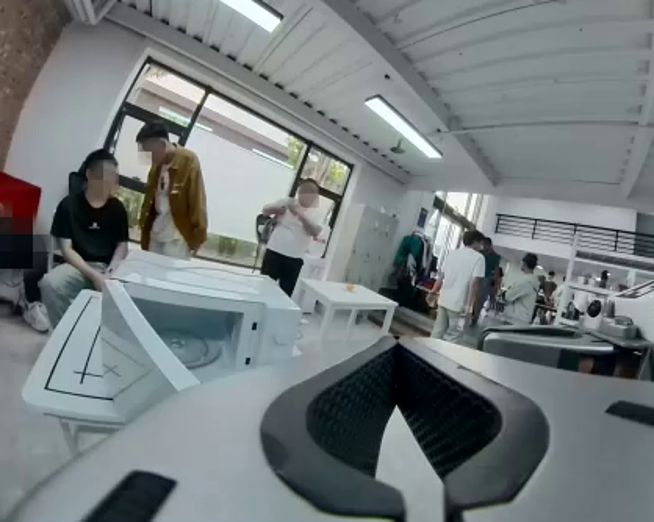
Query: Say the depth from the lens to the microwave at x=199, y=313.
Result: Looking through the camera, the microwave at x=199, y=313 is about 74.4 cm away.
